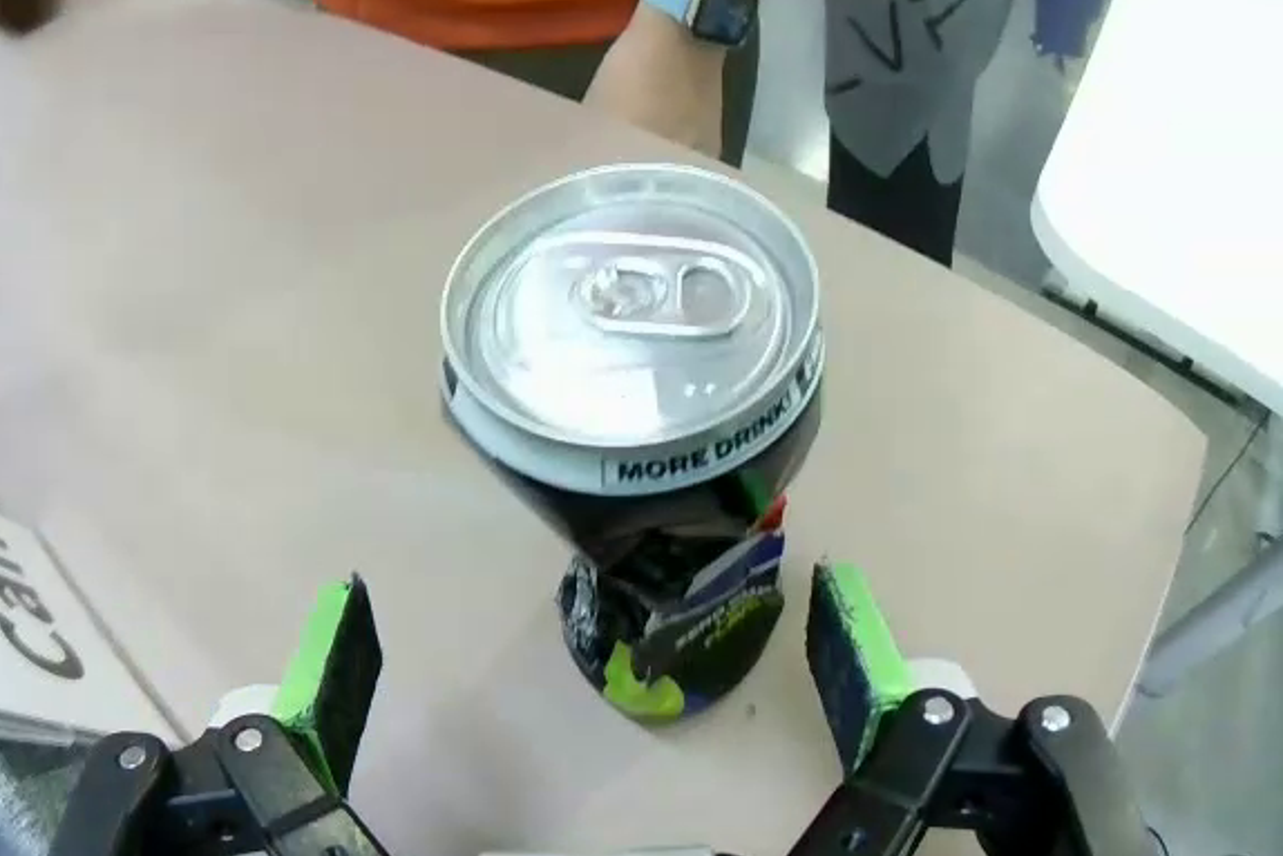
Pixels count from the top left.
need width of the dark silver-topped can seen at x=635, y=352 Roughly 4.9 centimetres
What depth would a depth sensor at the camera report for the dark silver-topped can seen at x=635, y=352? Roughly 10.8 centimetres
